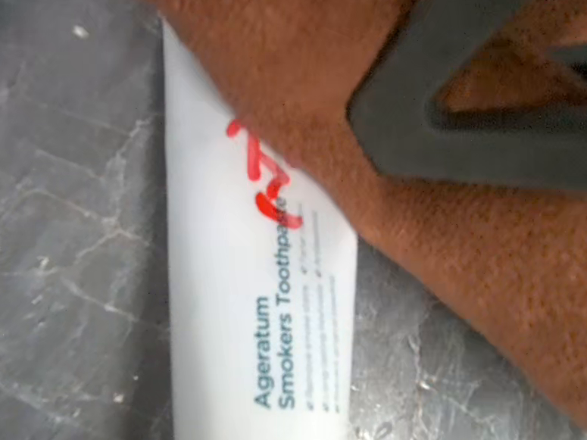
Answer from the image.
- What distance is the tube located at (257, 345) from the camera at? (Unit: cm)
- approximately 8.7 centimeters
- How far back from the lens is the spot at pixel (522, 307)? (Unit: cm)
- approximately 9.9 centimeters
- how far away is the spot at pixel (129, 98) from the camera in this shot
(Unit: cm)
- approximately 10.9 centimeters
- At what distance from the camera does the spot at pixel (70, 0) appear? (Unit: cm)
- approximately 11.0 centimeters
